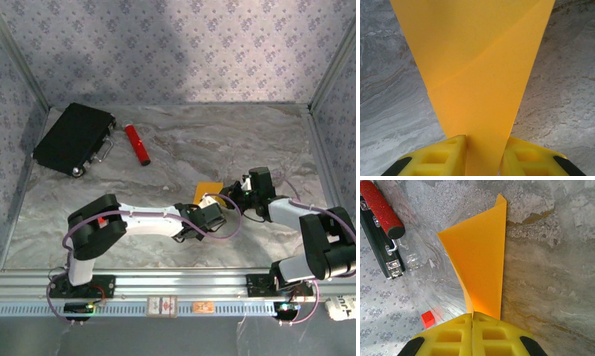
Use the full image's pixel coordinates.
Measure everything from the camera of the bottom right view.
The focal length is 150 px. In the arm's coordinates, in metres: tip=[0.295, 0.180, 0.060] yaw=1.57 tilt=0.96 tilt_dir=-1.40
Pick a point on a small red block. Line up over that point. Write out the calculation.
Small red block: at (427, 319)
Going straight down, the gripper lands at: (520, 289)
Gap right in the image ≈ -0.258 m
Gap up in the image ≈ -0.299 m
Image right, in the arm's axes = (cos(yaw), sin(yaw)) = (cos(1.57), sin(1.57)) = (0.001, 1.000)
Image up, in the arm's axes = (-sin(yaw), cos(yaw)) = (-1.000, 0.001)
Move = gap right * image right + gap up * image up = -0.258 * (0.001, 1.000) + (-0.299) * (-1.000, 0.001) = (0.299, -0.258) m
New position = tip + move = (0.295, 0.180) + (0.299, -0.258) = (0.594, -0.078) m
Distance to move = sqrt(0.299^2 + (-0.258)^2) = 0.395 m
Lined up to begin with (within 0.02 m)? 0.395 >= 0.02, so no
